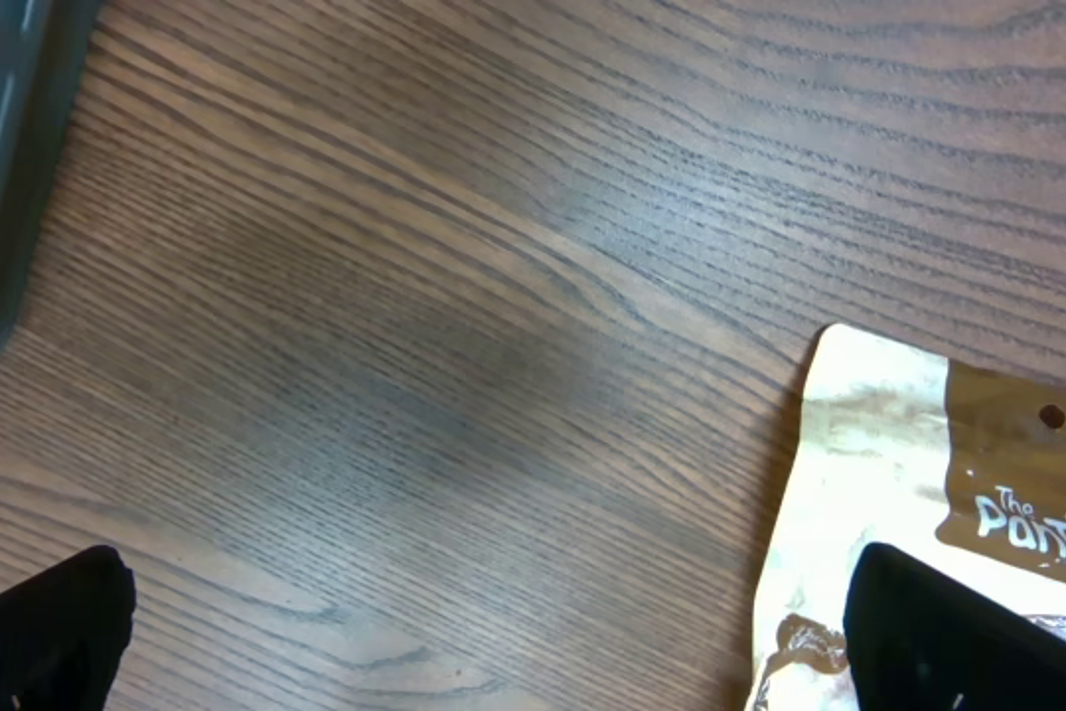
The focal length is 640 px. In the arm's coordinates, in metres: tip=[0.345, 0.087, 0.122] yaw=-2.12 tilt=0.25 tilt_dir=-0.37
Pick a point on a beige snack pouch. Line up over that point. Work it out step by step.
Beige snack pouch: at (946, 455)
Going straight down, the gripper lands at: (485, 376)
Offset right in the picture ≈ 0.161 m
Offset up in the picture ≈ -0.026 m
Picture right, in the arm's axes = (cos(yaw), sin(yaw)) = (cos(-2.12), sin(-2.12)) = (-0.522, -0.853)
Picture up, in the arm's axes = (-sin(yaw), cos(yaw)) = (0.853, -0.522)
Move = offset right × picture right + offset up × picture up = 0.161 × (-0.522, -0.853) + (-0.026) × (0.853, -0.522) = (-0.106, -0.124) m
Target = tip + move = (0.345, 0.087) + (-0.106, -0.124) = (0.239, -0.037) m
Length of the move = √((-0.106)² + (-0.124)²) = 0.163 m
Lined up to begin with (within 0.02 m)? 0.163 ≥ 0.02, so no
